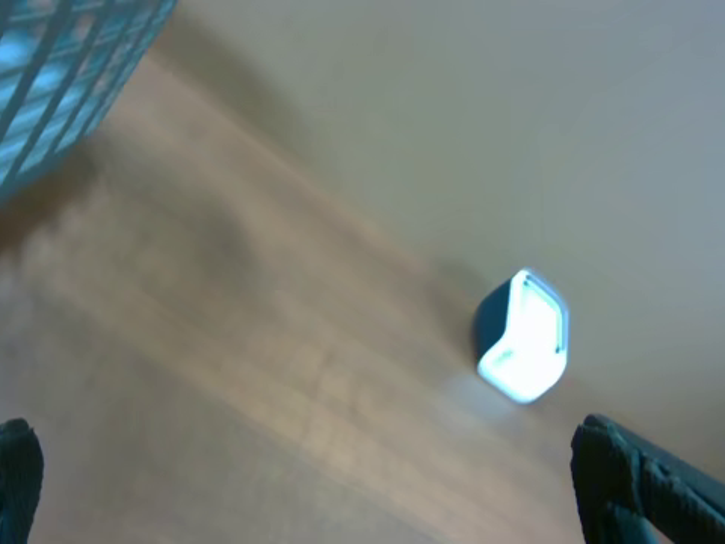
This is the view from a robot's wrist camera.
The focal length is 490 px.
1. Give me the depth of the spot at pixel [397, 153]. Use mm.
About 605mm.
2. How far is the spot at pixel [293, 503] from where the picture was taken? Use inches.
About 11.3in.
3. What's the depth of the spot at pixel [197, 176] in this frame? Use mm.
About 451mm.
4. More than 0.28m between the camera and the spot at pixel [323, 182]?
Yes.
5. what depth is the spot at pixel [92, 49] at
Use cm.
About 22.0cm.
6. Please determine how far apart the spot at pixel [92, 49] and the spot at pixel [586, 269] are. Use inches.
About 24.6in.
